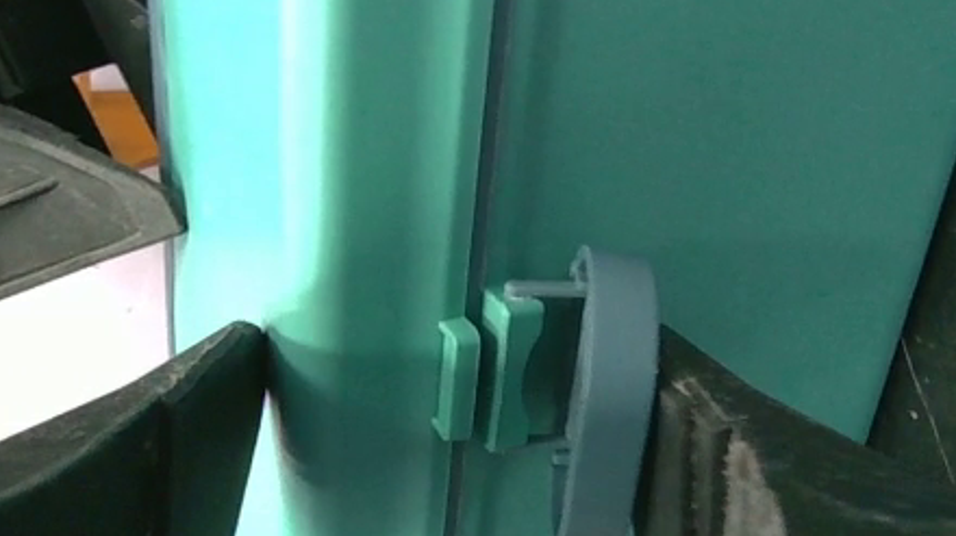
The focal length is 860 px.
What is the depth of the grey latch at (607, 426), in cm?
12.5
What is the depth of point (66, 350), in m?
0.74
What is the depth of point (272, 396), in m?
0.14
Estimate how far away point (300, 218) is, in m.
0.12
